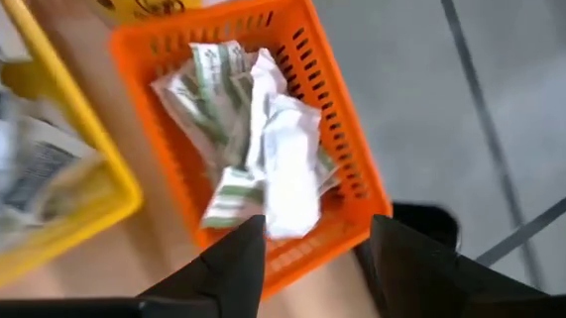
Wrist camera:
side offset from the gripper to the yellow basket @ <39, 77> - 5.8 in left
the yellow basket @ <39, 77> above/below tool axis (wrist cam) - 1.7 in up
the orange basket @ <272, 22> height off gripper centerline, wrist view - 2.8 in up
depth to the yellow basket @ <39, 77> - 6.8 in
the orange basket @ <272, 22> ahead of fingertips along the tool axis - 4.8 in
sideways alignment to the orange basket @ <272, 22> - 0.9 in left
